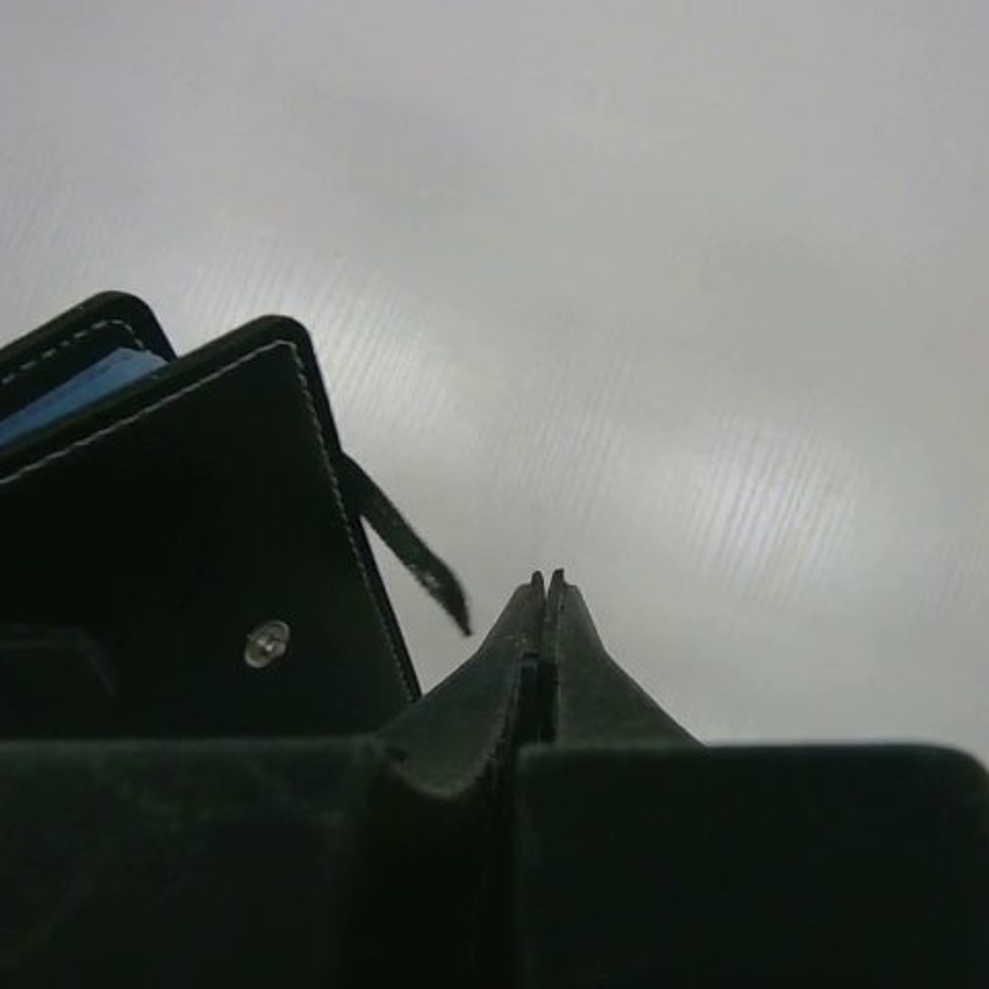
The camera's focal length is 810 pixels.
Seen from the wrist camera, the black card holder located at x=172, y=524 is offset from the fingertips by 2.0 inches left.
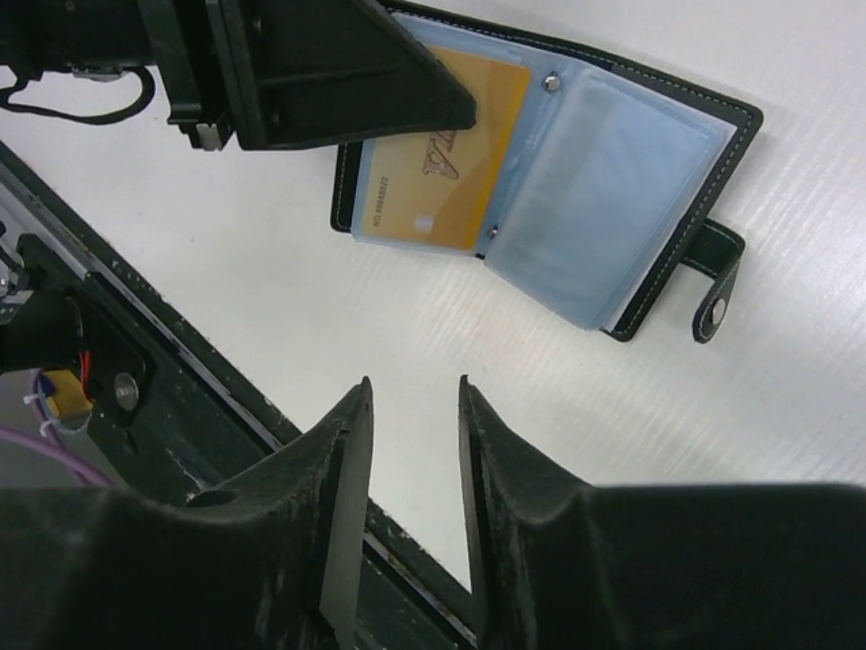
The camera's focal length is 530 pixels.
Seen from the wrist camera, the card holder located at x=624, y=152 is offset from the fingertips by 3.5 inches right.
